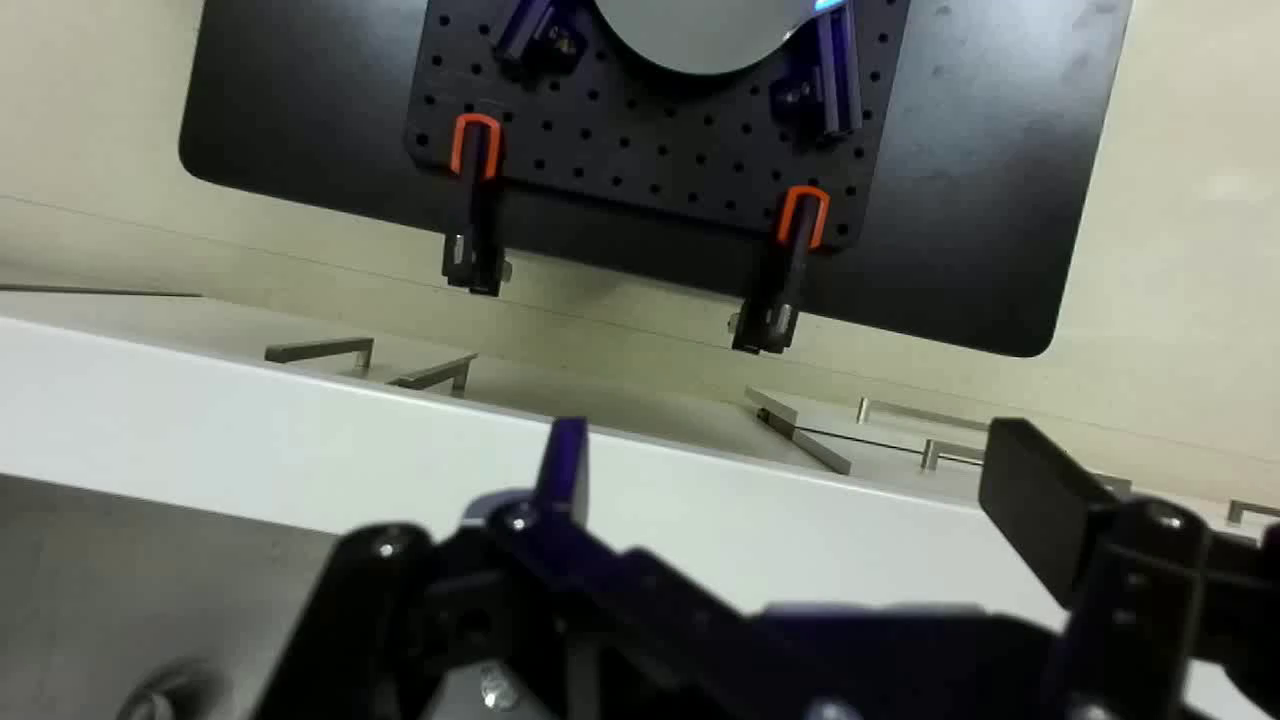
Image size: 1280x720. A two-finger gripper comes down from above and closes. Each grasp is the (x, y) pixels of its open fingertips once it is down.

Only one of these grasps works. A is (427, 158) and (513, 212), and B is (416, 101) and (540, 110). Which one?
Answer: A

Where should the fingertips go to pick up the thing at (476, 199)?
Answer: [[440, 172], [509, 181]]

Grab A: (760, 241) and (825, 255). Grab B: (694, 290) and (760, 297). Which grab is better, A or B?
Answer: A

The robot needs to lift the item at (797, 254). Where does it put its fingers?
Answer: [[770, 195], [837, 217]]

